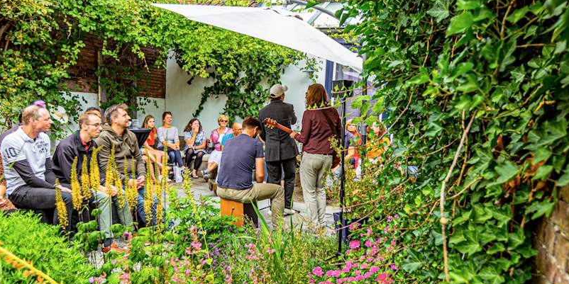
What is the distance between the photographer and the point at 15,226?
6.96 feet

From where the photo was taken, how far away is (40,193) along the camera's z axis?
3.86 meters

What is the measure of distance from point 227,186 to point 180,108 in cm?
771

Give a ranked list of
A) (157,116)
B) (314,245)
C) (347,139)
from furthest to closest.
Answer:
(157,116) > (347,139) > (314,245)

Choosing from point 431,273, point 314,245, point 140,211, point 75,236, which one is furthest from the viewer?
point 140,211

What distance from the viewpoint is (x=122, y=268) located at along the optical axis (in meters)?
2.26

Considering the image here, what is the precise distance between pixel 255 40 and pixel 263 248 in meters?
6.34

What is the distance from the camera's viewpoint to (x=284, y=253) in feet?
9.30

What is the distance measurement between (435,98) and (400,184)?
534 millimetres

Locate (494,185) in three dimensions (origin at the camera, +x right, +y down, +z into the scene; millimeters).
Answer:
(728, 152, 1330)

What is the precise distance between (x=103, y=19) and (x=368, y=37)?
6897 millimetres

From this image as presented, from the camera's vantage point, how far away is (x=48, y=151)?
4319 millimetres

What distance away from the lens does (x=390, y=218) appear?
2335 millimetres

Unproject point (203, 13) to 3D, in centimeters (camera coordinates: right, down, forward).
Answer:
(-79, -127, 372)

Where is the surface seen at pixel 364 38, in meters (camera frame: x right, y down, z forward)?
(0.51, -0.67, 2.43)

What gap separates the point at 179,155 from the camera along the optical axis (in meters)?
8.41

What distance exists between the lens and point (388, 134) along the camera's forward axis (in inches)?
87.4

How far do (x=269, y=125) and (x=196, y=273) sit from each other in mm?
2888

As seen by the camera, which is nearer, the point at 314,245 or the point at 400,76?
the point at 400,76

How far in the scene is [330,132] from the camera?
15.4ft

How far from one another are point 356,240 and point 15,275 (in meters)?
2.43

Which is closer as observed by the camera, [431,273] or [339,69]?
[431,273]
